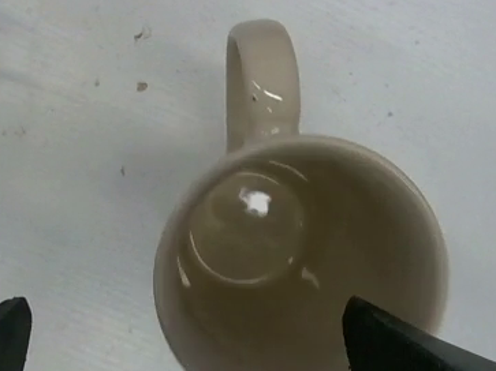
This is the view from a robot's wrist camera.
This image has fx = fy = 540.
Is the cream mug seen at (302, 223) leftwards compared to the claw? No
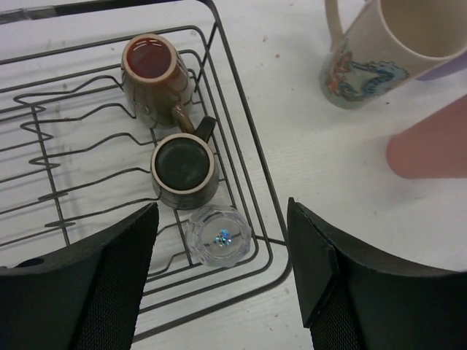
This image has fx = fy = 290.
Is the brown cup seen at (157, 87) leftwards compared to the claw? Yes
